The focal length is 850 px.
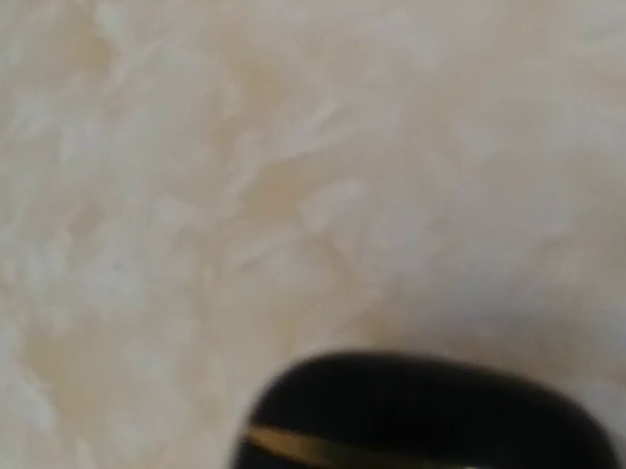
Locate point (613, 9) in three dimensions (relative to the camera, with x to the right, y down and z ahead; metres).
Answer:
(0.048, -0.036, 0.128)

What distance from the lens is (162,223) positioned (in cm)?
16.9

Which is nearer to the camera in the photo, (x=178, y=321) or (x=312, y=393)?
(x=312, y=393)

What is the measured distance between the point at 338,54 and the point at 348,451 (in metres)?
0.083

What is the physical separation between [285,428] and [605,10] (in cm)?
8.1

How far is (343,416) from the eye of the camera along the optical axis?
0.342 feet

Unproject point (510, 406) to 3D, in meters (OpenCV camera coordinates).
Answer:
(0.023, 0.020, 0.096)

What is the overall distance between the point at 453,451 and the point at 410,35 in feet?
0.269

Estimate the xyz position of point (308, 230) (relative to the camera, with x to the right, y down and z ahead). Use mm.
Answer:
(-1, -1, 147)

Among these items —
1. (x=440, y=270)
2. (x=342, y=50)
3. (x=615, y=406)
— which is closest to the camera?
(x=615, y=406)

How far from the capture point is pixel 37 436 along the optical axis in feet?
0.557

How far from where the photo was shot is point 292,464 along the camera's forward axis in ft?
0.344

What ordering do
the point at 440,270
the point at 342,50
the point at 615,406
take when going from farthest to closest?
the point at 342,50
the point at 440,270
the point at 615,406

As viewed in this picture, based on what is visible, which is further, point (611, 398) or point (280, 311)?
point (280, 311)

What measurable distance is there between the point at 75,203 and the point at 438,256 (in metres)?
0.092

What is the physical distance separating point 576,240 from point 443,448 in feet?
0.135

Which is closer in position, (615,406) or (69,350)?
(615,406)

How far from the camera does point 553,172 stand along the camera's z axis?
12.4 centimetres

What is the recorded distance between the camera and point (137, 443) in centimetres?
15.3

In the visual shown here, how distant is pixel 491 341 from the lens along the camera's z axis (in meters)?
0.121

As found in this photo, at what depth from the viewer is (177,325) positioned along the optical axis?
0.516 feet

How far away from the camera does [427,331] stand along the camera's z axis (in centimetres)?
12.8
